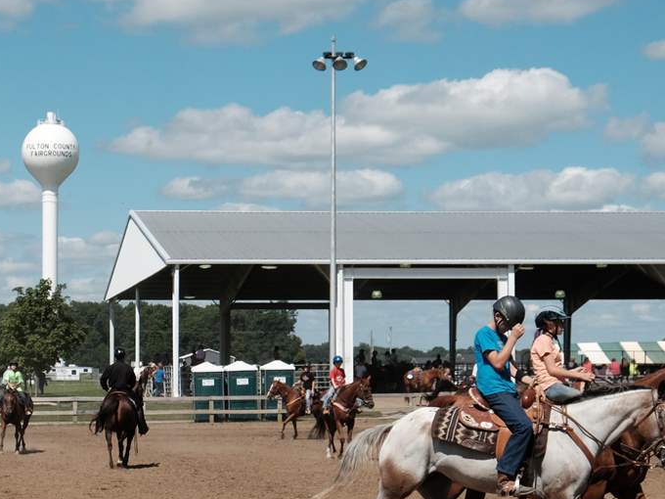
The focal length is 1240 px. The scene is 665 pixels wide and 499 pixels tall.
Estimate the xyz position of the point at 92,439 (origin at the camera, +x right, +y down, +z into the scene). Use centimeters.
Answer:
(-629, 499, 3230)

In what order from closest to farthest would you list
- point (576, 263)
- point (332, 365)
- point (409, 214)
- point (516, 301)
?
point (516, 301)
point (332, 365)
point (576, 263)
point (409, 214)

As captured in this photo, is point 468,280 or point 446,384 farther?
point 468,280

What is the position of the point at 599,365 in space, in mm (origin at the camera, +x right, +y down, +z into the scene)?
(12255, 5328, 57966)

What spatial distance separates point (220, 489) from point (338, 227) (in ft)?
122

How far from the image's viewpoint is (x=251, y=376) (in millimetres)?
42235

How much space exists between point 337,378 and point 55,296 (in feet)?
129

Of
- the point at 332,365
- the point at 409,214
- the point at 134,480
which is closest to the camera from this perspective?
the point at 134,480

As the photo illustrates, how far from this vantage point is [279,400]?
134ft

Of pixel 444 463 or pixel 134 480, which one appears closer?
pixel 444 463

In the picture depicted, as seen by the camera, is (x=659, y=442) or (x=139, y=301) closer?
(x=659, y=442)

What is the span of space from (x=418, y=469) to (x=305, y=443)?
20.2 m

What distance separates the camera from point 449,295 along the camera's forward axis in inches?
2538

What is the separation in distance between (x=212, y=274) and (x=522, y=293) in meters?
17.5

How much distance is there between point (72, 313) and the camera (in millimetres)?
72525

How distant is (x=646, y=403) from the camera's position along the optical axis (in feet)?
36.8

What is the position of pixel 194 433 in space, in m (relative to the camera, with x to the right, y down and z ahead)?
(-3.91, 5.22, 34.98)

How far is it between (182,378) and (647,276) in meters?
20.5

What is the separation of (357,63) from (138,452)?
14896 millimetres

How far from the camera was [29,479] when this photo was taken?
69.0 ft

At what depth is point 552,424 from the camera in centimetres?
1081

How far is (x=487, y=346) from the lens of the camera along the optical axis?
1053cm

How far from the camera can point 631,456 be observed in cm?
1130
